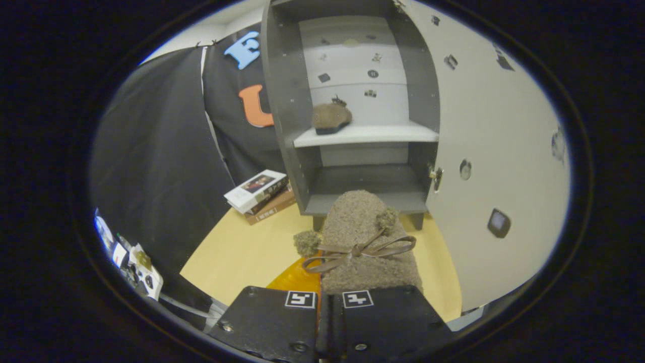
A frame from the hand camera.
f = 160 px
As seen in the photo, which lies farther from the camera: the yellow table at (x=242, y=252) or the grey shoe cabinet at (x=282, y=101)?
the yellow table
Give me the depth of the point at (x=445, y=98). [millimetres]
208 millimetres
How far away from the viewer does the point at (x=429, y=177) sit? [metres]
0.384 metres
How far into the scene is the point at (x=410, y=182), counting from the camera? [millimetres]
474 millimetres
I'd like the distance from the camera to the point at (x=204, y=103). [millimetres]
665 millimetres
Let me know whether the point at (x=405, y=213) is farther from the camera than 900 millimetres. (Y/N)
N
